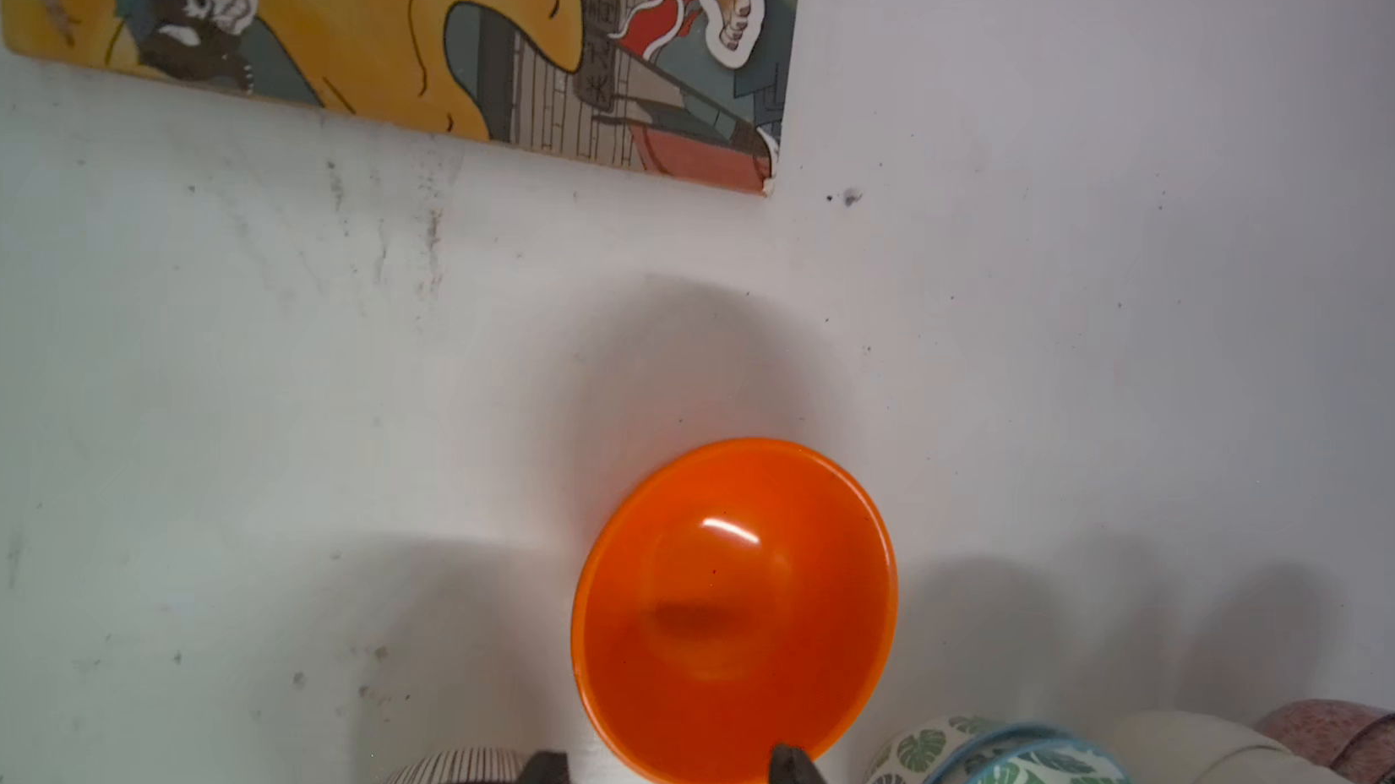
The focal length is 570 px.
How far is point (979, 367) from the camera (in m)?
0.26
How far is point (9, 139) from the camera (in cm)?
16.0
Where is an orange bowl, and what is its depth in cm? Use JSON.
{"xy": [734, 599], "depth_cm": 23.3}
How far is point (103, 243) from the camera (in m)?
0.17
